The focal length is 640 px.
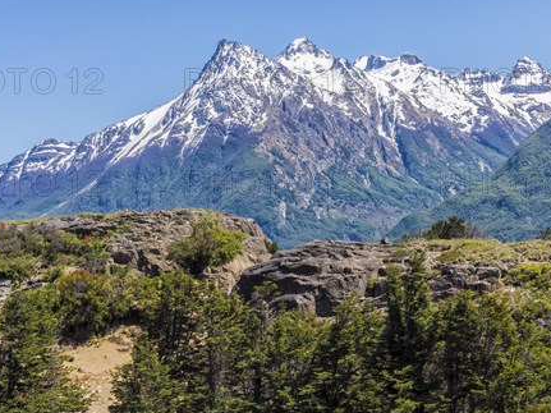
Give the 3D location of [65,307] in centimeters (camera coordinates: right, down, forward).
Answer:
(-1917, 927, 5981)

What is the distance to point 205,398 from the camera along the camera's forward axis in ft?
146

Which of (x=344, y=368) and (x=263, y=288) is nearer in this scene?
(x=344, y=368)

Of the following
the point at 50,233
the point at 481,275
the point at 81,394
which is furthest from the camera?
the point at 50,233

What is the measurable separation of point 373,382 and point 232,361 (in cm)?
1184

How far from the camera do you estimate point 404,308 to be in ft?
138

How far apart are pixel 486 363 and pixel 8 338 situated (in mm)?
31904

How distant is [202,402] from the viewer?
4533 centimetres

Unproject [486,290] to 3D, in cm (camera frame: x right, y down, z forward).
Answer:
(1794, 718, 5369)

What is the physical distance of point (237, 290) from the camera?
65.0 m

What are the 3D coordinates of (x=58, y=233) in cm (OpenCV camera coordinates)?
(-2599, 324, 7844)

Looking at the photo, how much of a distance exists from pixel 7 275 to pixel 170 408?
3449cm

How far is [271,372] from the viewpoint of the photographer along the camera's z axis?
4243 cm

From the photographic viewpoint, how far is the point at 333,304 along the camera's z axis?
57.0 metres

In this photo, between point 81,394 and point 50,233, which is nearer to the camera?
point 81,394

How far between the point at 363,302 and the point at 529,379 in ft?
71.9

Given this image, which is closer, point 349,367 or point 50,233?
point 349,367

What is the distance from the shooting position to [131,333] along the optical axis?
60836 mm

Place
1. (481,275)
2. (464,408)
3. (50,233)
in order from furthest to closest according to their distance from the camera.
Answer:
(50,233) > (481,275) > (464,408)

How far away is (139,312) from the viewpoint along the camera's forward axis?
2471 inches

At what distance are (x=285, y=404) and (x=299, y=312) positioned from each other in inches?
491

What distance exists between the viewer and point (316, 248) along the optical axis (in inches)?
2647

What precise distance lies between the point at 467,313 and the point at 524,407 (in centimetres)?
611
